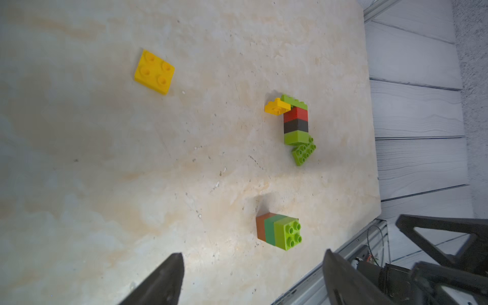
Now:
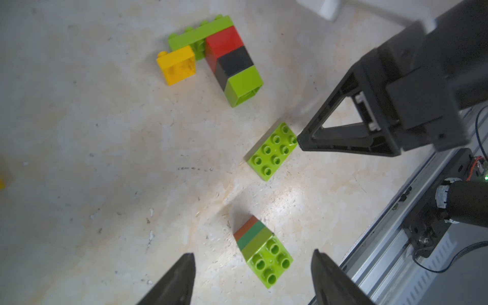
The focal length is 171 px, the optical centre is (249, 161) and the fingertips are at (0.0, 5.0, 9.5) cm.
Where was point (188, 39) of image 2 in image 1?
[290, 102]
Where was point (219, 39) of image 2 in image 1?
[301, 111]
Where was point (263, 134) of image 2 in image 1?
[291, 168]
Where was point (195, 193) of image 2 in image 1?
[250, 176]
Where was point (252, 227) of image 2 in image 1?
[273, 216]
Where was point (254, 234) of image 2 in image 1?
[277, 219]
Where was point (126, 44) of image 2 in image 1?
[257, 79]
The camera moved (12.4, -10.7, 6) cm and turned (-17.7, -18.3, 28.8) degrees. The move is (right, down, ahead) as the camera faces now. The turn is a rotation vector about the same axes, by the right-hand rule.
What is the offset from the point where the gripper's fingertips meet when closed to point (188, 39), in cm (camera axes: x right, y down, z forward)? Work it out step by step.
Same point in image 1: (290, 102)
Lens distortion: small
Corrected for the turn = (290, 102) rotated by (17.7, 18.3, -28.8) degrees = (305, -12)
Parallax in x = 305 - 188 = 117 px
Pixels from centre = 305 - 249 = 56 px
Depth = (focal length * move right - pixels from centre * move ahead) / parallax = (171 * 12.4 - 56 * 6) / 117 = (2120.4 - 336) / 117 = 1784.4 / 117 = 15.3 cm
Right of the camera: about -5.5 cm
Down from the camera: about -10.3 cm
From the fingertips = (right, down, depth) - fingertips = (-5.5, -10.3, 15.3) - (0.0, 5.0, 9.5) = (-5.5, -15.3, 5.8) cm
Between the fingers? no
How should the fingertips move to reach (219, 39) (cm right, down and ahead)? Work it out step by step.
Same point in image 1: (301, 111)
Lens distortion: small
Corrected for the turn = (301, 111) rotated by (17.7, 18.3, -28.8) degrees = (325, -11)
Parallax in x = 325 - 219 = 106 px
Pixels from centre = 325 - 249 = 76 px
Depth = (focal length * move right - pixels from centre * move ahead) / parallax = (171 * 12.4 - 76 * 6) / 106 = (2120.4 - 456) / 106 = 1664.4 / 106 = 15.7 cm
Right of the camera: about -2.8 cm
Down from the camera: about -10.5 cm
From the fingertips = (right, down, depth) - fingertips = (-2.8, -10.5, 15.7) - (0.0, 5.0, 9.5) = (-2.8, -15.5, 6.2) cm
Between the fingers? no
